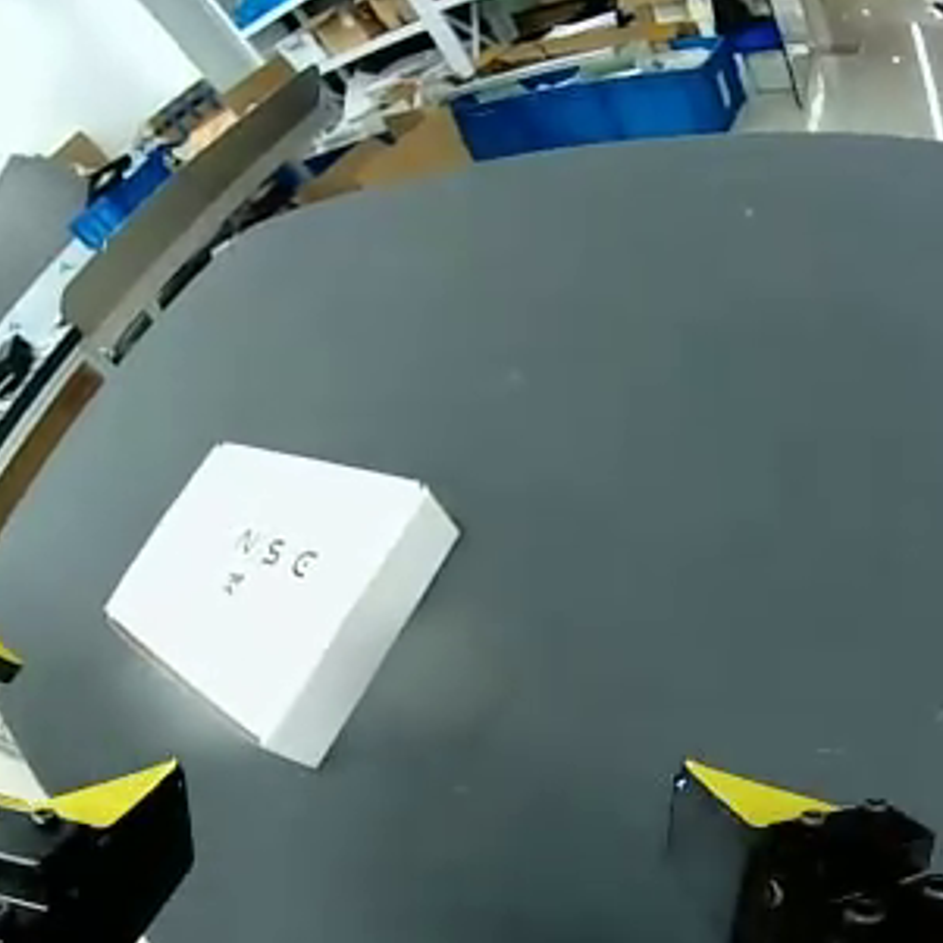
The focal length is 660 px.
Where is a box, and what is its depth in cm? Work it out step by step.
Position in the image: (283, 587)
Opposite edges: (205, 697), (346, 468)
Apparent size = sqrt((346 - 205)^2 + (697 - 468)^2) = 269 px
Real size ≈ 13.9 cm
Distance = focal length * real size / apparent size = 660 * 13.9 / 269 = 34.1 cm
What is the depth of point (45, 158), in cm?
234.5
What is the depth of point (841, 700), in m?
0.204
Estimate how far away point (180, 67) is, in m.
2.810
